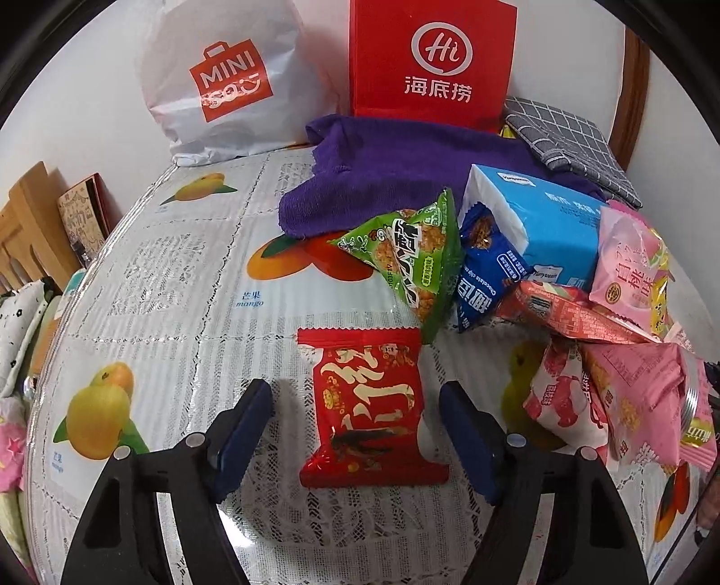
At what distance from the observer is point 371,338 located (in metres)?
0.117

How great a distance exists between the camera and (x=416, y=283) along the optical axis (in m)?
0.127

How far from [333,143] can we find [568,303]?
0.231 meters

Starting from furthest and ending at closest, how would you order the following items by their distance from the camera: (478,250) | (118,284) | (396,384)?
(118,284)
(478,250)
(396,384)

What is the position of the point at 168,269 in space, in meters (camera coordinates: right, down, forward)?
(-0.137, -0.032, 0.169)

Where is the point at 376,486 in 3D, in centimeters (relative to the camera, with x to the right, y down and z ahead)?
(0.8, 6.8, 9.3)

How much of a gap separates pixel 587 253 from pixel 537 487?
5.23 inches

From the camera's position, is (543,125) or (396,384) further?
(543,125)

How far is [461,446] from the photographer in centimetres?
8.1

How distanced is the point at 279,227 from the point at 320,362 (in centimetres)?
12.7

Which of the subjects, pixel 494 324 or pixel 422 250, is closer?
pixel 422 250

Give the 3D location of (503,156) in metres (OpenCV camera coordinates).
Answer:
(0.218, -0.230, 0.316)

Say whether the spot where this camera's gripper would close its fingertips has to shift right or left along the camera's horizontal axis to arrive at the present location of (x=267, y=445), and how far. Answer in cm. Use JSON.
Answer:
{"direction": "left", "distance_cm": 3.7}

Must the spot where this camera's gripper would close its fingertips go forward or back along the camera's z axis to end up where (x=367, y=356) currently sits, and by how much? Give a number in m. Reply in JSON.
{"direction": "back", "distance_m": 0.022}

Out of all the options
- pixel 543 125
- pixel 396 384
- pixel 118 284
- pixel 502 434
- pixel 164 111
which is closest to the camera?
pixel 502 434

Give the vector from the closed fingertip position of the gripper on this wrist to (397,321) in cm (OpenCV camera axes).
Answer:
(2.3, -3.0, 1.6)

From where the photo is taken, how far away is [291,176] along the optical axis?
25.0cm

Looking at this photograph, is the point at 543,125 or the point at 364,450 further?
the point at 543,125

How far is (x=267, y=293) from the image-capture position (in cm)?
15.6

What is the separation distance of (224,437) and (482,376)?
0.117 m

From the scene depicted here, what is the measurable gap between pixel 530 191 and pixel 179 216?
286mm

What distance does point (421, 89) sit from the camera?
27.4 centimetres

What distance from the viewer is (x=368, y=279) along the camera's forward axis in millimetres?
165

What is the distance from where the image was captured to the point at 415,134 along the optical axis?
1.015 ft

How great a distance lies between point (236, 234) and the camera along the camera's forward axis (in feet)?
0.632

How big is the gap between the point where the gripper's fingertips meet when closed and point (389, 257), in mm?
67

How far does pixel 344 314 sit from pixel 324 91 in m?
0.319
